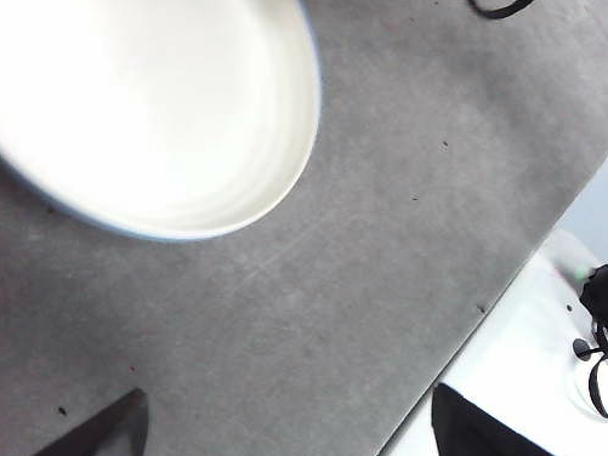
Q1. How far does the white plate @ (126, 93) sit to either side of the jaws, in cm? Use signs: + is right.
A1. -9.9

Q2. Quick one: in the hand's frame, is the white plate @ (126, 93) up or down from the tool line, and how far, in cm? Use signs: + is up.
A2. 5.4

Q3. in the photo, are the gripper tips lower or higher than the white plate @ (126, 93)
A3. lower

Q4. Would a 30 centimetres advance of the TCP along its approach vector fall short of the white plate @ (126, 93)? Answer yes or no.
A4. no

